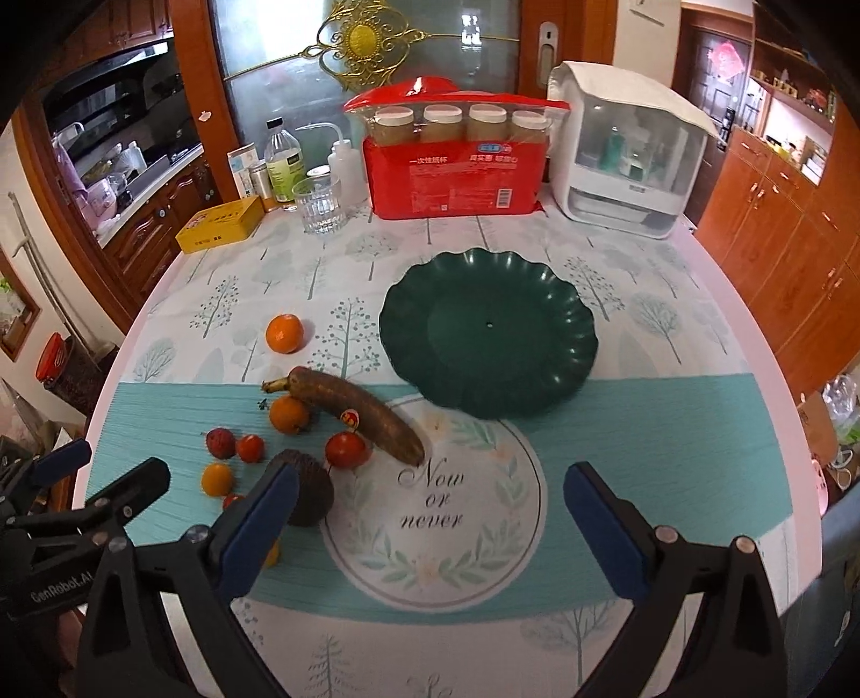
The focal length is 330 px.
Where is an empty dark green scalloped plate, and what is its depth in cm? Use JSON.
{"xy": [486, 331], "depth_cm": 36.0}
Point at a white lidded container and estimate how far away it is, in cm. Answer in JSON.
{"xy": [626, 145], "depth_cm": 37.3}
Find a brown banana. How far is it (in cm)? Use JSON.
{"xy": [360, 406], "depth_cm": 28.5}
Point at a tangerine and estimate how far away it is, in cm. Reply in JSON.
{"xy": [283, 333], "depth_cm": 33.9}
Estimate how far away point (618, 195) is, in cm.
42.6
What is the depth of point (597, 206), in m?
0.478
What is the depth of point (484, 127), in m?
0.374
